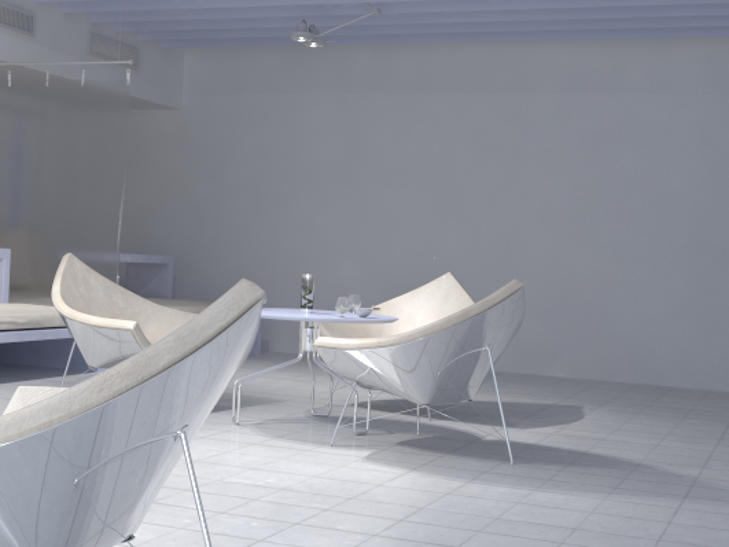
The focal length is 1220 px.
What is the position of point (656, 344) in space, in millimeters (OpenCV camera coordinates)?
(2134, 519, 9042)

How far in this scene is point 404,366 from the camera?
195 inches

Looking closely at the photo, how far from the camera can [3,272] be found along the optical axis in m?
7.81

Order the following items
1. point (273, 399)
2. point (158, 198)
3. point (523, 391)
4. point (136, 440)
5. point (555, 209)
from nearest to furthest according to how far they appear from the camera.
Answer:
point (136, 440) < point (273, 399) < point (523, 391) < point (555, 209) < point (158, 198)

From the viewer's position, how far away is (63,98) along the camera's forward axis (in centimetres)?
778

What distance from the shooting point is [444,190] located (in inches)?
378

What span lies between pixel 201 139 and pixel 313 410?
14.8 ft

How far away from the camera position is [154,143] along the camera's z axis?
10.5 m

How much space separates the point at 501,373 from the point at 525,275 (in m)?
0.77

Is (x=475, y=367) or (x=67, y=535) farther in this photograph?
(x=475, y=367)

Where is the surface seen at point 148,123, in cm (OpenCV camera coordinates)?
(-187, -131, 1050)

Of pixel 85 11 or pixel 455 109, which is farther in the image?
pixel 455 109

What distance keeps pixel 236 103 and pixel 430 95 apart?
169 cm

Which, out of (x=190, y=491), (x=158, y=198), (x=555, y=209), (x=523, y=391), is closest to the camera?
(x=190, y=491)

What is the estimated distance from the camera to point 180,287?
10.4 meters

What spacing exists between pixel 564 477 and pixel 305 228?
18.0 ft

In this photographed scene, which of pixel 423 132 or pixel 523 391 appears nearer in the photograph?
pixel 523 391

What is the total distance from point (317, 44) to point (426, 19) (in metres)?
0.78

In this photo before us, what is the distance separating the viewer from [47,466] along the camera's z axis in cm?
198

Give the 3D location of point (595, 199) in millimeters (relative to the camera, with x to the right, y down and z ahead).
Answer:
(1714, -546, 9201)

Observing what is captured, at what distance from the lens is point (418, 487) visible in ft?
14.4

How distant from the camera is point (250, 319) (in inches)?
86.9

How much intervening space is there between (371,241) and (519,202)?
48.5 inches
